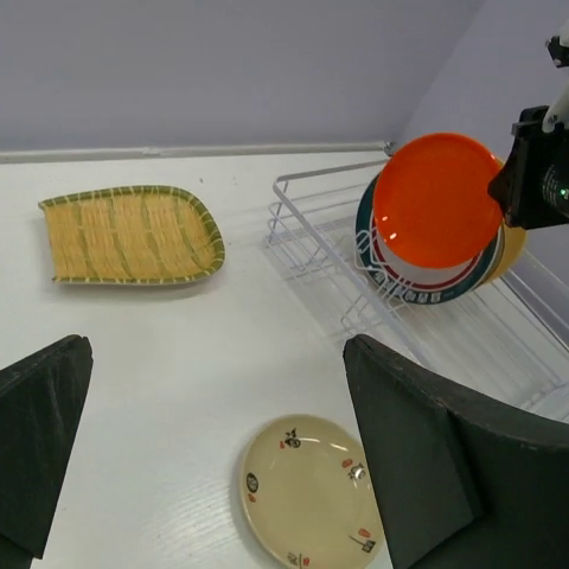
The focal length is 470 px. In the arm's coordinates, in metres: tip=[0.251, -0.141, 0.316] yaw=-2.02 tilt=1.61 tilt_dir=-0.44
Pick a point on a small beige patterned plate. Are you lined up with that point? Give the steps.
Small beige patterned plate: pixel (309, 506)
Going straight down, the gripper lands at: (127, 556)
Offset right in the picture ≈ 0.165 m
Offset up in the picture ≈ 0.051 m
Picture right, in the arm's axes = (cos(yaw), sin(yaw)) = (cos(-2.02), sin(-2.02)) = (-0.434, -0.901)
Picture up, in the arm's axes = (-sin(yaw), cos(yaw)) = (0.901, -0.434)
Move = offset right * picture right + offset up * picture up = 0.165 * (-0.434, -0.901) + 0.051 * (0.901, -0.434) = (-0.026, -0.171) m
Goal = tip + move = (0.251, -0.141) + (-0.026, -0.171) = (0.225, -0.312) m
Distance to move = sqrt((-0.026)^2 + (-0.171)^2) = 0.173 m
Lined up (within 0.02 m)? 0.173 >= 0.02, so no
